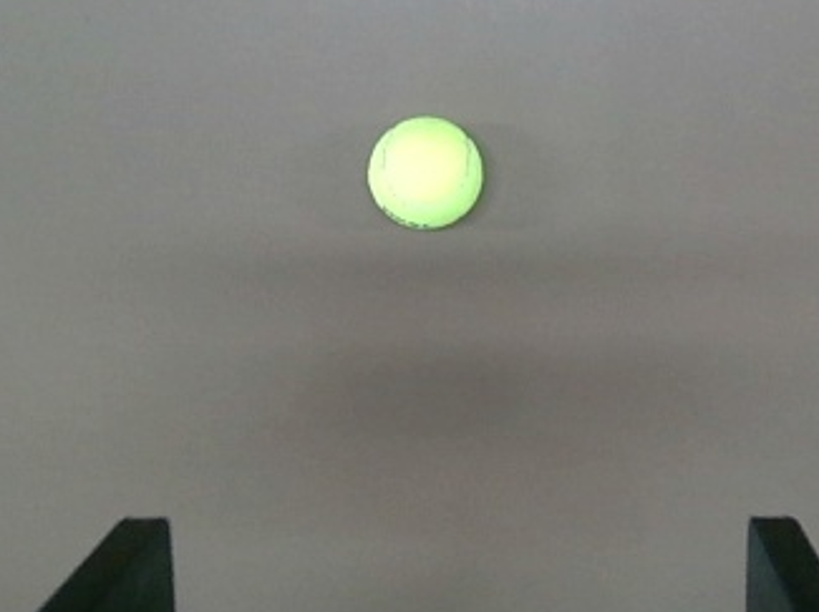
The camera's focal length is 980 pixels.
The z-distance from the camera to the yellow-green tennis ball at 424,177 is 56.0 cm.
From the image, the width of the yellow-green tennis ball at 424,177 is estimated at 6.6 cm.
